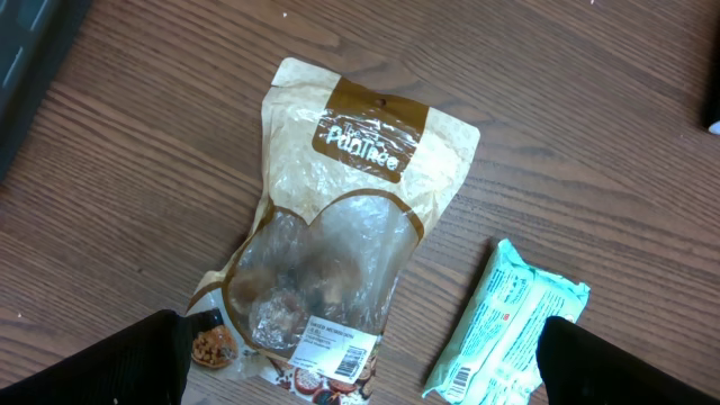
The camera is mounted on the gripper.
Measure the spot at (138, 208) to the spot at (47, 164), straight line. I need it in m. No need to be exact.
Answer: About 0.07 meters
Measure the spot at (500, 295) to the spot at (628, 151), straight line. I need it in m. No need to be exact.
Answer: About 0.16 meters
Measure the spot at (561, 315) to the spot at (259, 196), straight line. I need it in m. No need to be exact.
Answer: About 0.23 meters
